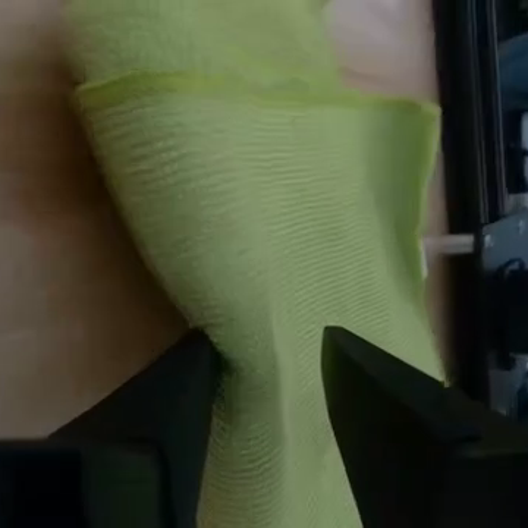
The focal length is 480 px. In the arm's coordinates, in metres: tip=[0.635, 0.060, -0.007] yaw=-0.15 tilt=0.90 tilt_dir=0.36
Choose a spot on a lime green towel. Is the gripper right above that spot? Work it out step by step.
Lime green towel: pixel (269, 352)
Spot straight below the gripper: (264, 350)
Offset right in the picture ≈ 0.002 m
Offset up in the picture ≈ -0.001 m
Picture right, in the arm's axes = (cos(yaw), sin(yaw)) = (cos(-0.15), sin(-0.15)) = (0.989, -0.149)
Picture up, in the arm's axes = (-sin(yaw), cos(yaw)) = (0.149, 0.989)
Move = offset right × picture right + offset up × picture up = 0.002 × (0.989, -0.149) + (-0.001) × (0.149, 0.989) = (0.002, -0.001) m
Goal = tip + move = (0.635, 0.060) + (0.002, -0.001) = (0.637, 0.059) m
Length of the move = √(0.002² + (-0.001)²) = 0.002 m
Lined up (within 0.02 m)? 0.002 < 0.02, so yes
